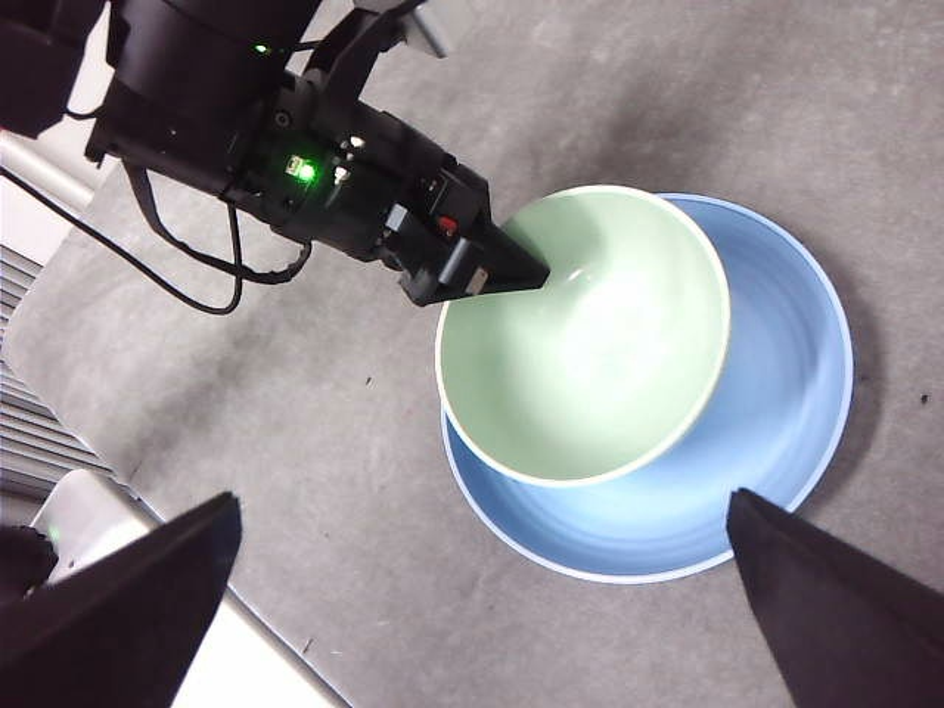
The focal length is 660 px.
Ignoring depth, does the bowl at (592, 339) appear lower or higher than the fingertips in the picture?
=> higher
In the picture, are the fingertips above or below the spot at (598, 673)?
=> above
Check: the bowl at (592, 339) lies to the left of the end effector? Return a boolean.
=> false
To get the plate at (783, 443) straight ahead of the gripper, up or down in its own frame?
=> down
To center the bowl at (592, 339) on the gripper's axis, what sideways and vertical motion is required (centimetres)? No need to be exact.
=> right by 5 and down by 4
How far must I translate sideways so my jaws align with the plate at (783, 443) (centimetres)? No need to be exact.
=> right by 13
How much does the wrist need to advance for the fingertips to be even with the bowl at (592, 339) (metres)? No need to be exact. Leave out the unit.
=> 0.21
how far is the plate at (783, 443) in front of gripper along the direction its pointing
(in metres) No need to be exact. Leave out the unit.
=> 0.16
